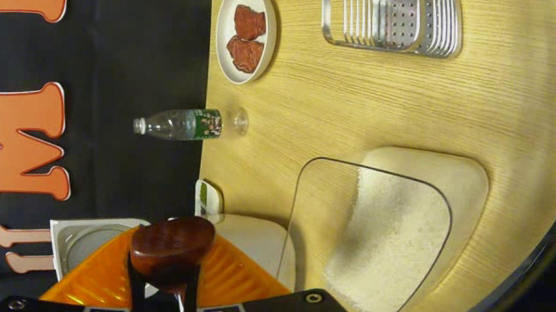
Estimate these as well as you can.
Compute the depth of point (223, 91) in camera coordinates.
around 25.5 in
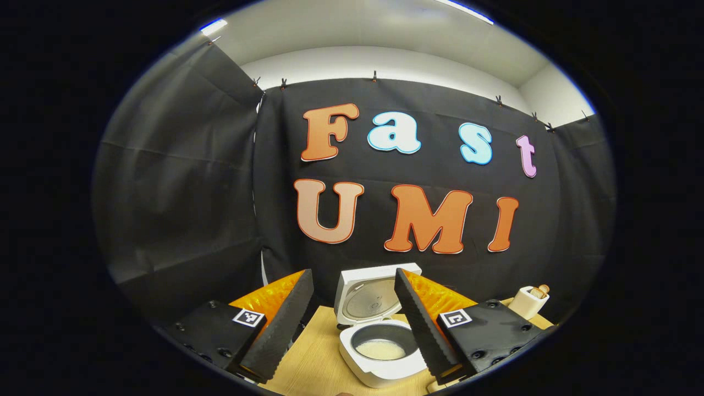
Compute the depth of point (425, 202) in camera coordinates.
around 25.9 in
